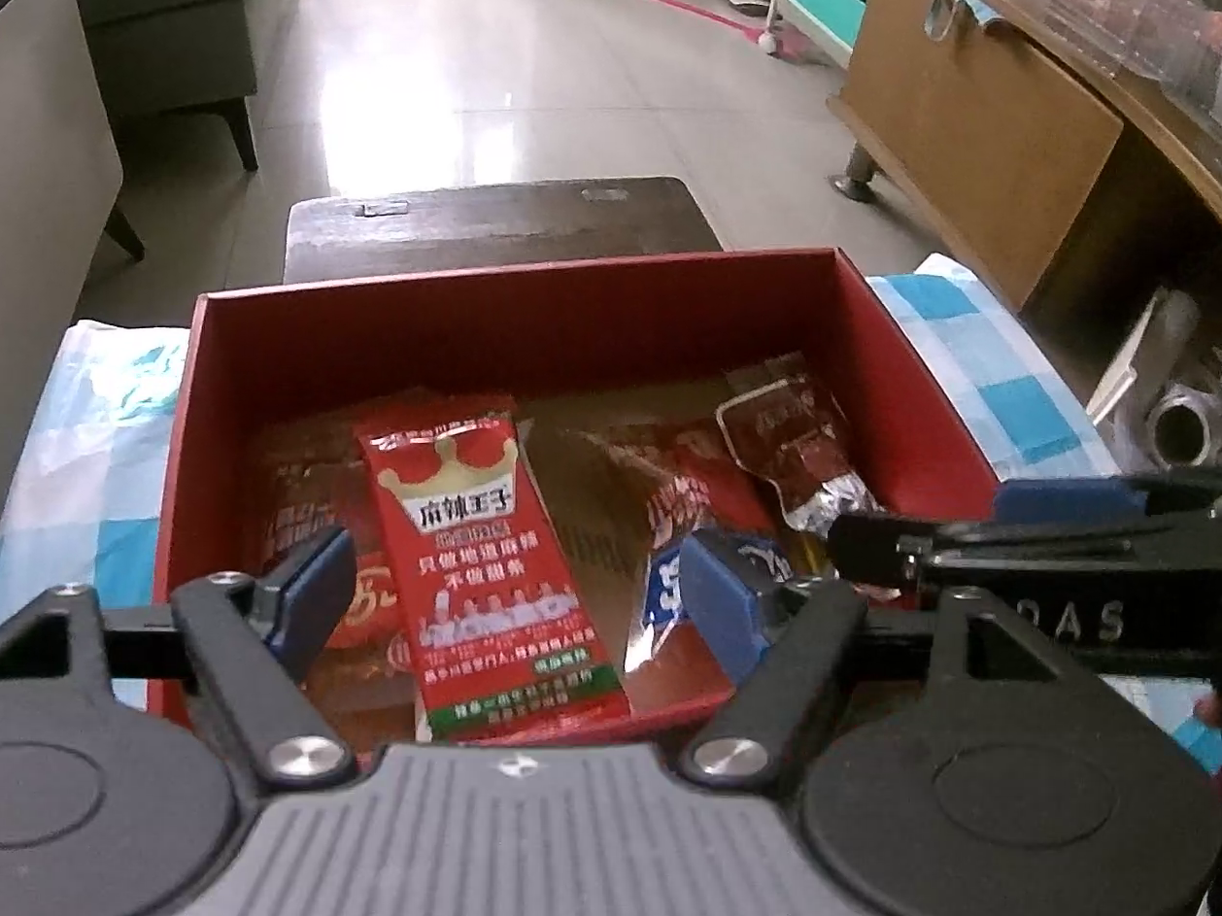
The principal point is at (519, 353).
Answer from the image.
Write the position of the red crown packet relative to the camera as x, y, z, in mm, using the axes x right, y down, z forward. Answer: [-5, 60, 234]
